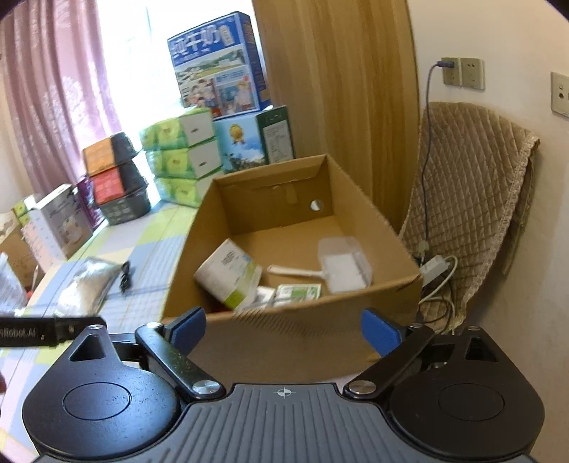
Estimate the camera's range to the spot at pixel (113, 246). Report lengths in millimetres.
611 mm

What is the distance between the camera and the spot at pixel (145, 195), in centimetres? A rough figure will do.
71 cm

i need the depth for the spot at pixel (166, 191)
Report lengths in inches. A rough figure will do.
29 in

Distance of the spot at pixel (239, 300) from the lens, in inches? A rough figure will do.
12 in

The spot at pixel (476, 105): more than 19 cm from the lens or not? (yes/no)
yes

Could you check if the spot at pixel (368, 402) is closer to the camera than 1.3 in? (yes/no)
no

